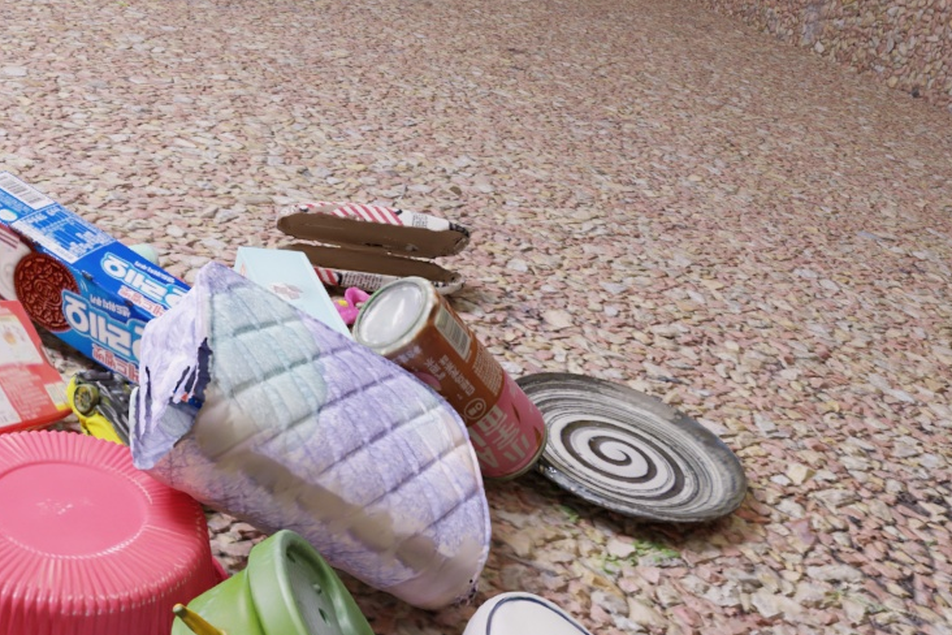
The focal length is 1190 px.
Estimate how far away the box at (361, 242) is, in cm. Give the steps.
Endpoints: (276, 220), (469, 243)
Physical size ≈ 15.9 cm
Size in pixels = √((469 - 276)² + (243 - 220)²) = 194 px
Distance = focal length × physical size / size in pixels = 1190 × 15.9 / 194 = 97.5 cm
